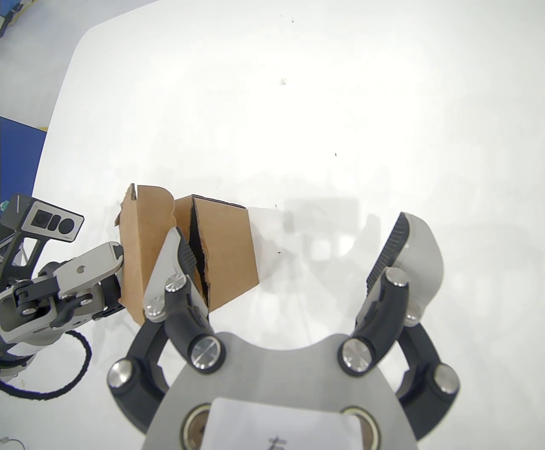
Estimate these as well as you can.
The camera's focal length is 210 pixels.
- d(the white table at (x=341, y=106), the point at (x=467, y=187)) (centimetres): 13.0
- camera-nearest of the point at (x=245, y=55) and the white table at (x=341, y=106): white table at (x=341, y=106)
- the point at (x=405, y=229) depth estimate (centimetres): 9.0
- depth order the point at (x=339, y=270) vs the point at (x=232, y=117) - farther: point at (x=232, y=117)
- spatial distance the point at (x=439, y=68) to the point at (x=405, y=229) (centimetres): 18.7
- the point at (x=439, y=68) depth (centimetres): 17.6
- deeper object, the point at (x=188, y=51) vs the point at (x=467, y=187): point at (x=188, y=51)
